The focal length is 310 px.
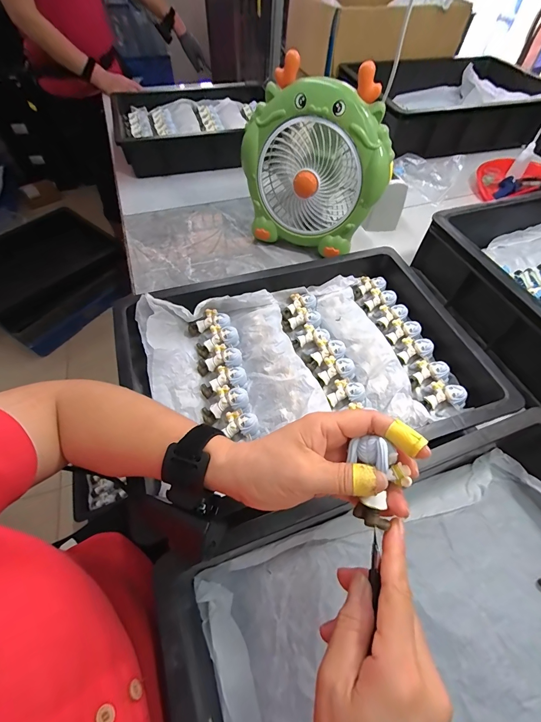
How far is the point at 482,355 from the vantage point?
1.308 feet

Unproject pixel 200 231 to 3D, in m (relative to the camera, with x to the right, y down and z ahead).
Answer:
(-0.167, -0.308, 0.731)

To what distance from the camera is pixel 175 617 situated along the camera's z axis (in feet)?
0.791

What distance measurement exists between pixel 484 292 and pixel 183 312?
1.514 feet

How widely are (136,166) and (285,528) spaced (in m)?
1.210

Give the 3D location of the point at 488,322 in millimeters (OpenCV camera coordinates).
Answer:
(346, -61, 487)

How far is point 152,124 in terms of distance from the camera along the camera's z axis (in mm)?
1120

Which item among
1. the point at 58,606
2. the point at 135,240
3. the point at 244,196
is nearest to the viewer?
the point at 58,606

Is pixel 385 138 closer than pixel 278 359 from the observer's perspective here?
No

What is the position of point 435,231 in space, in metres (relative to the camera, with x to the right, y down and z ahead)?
(0.281, -0.221, 0.523)

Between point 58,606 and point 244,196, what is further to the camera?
point 244,196

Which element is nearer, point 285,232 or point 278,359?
point 278,359

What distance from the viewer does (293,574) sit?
0.329 metres

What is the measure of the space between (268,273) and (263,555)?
370 millimetres

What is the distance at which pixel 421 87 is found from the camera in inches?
46.18

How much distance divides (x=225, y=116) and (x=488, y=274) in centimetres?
109.1

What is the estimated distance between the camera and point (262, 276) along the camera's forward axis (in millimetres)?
471

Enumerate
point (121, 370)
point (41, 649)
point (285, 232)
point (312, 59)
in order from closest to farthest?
point (41, 649), point (121, 370), point (285, 232), point (312, 59)

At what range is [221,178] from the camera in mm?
910

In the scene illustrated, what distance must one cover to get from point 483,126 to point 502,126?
7.9 cm

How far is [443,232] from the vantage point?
50.9 centimetres

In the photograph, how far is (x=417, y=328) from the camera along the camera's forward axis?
17.93 inches

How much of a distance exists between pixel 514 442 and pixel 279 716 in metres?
0.375
